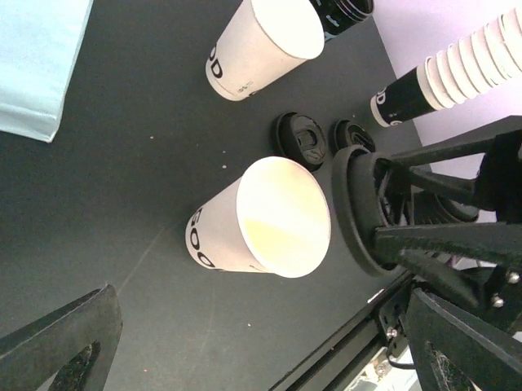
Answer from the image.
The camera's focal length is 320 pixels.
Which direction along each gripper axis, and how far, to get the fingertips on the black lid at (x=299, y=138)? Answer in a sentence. The hand-frame displacement from the fingertips to the black lid at (x=299, y=138) is 0.042 metres to the right, 0.034 metres down and 0.320 metres forward.
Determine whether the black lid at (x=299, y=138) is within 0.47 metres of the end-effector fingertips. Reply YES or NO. YES
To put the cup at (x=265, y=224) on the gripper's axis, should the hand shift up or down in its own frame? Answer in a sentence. In the tool frame, the vertical direction toward the cup at (x=265, y=224) is down.
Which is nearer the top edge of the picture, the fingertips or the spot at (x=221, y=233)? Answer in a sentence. The spot at (x=221, y=233) is closer to the top edge than the fingertips.
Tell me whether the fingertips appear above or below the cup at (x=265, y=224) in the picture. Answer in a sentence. In the picture, the fingertips are below the cup at (x=265, y=224).
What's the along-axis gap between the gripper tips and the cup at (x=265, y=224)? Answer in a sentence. The gripper's remaining advance to be level with the cup at (x=265, y=224) is 0.165 metres.
